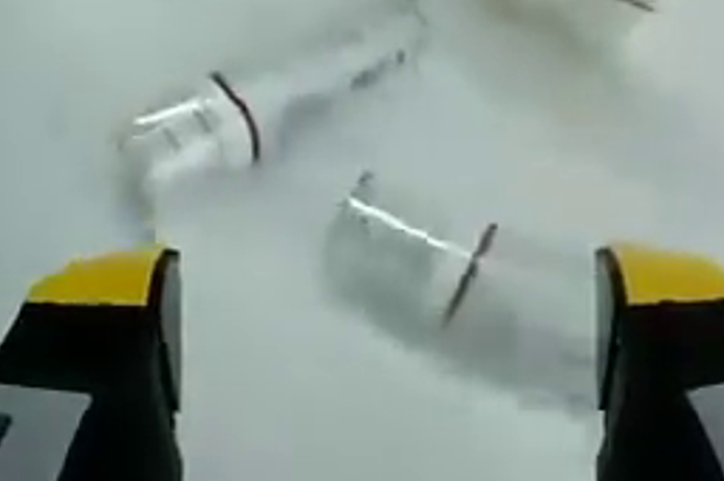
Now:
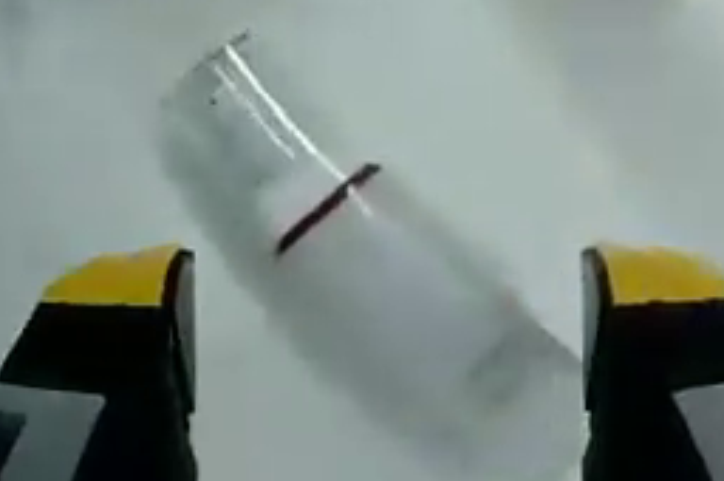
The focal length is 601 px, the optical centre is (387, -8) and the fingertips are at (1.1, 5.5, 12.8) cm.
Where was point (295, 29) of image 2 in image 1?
[383, 171]
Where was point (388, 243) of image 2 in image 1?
[520, 291]
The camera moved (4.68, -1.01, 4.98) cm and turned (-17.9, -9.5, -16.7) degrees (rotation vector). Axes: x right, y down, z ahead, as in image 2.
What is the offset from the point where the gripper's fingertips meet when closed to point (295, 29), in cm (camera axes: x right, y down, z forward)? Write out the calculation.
Match in image 1: (383, 171)
Lens distortion: small
With the camera's turn undone = (383, 171) rotated by (17.9, 9.5, 16.7) degrees = (458, -13)
Shift in x = 458 - 295 = 163 px
Pixels from centre = 458 - 387 = 71 px
Depth = (focal length * move right - pixels from centre * move ahead) / shift = (601 * 4.68 - 71 * 4.98) / 163 = (2812.68 - 353.58) / 163 = 2459.1 / 163 = 15.1 cm
Right of the camera = (x - centre x) * depth / focal length = (295 - 387) * 15.1 / 601 = -2.3 cm
Down from the camera = (y - centre y) * depth / focal length = (29 - (-8)) * 15.1 / 601 = 0.9 cm
Offset = (right, down, depth) - fingertips = (-2.3, 0.9, 15.1) - (1.1, 5.5, 12.8) = (-3.4, -4.6, 2.3) cm
Would the fingertips close on that exact spot? no
